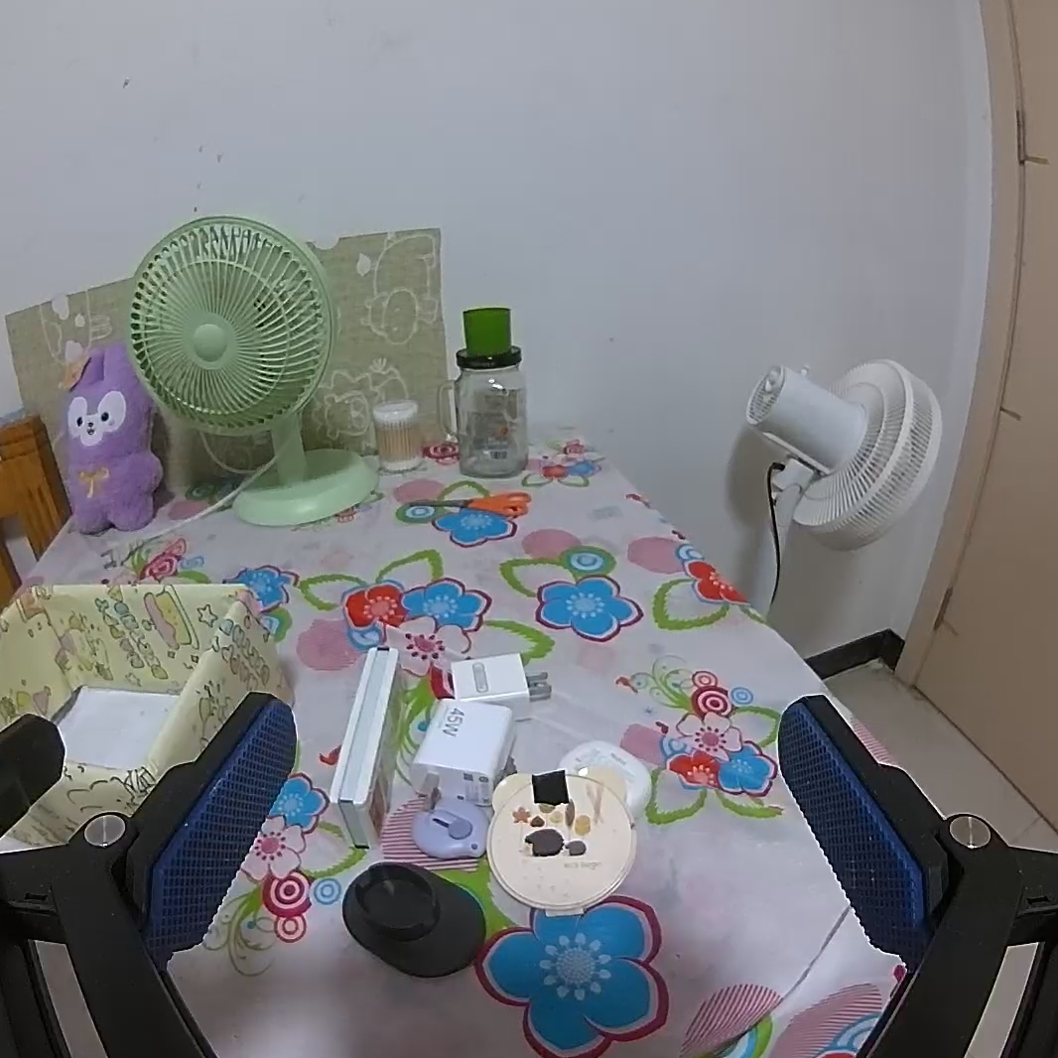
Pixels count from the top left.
Query: How broad is the white charger block seen at (x=465, y=751)? Roughly is fine. Answer in a sentence.
Result: Width-wise, the white charger block seen at (x=465, y=751) comes in at 48 millimetres.
Query: Checking: how far is the white floor fan from my camera right now? Roughly is fine. Answer in a sentence.
Result: The white floor fan lies at roughly 750 millimetres from the camera.
Query: How far away from the viewer does the purple plush sit? Roughly is fine. Answer in a sentence.
Result: The distance between the lens and the purple plush is 584 millimetres.
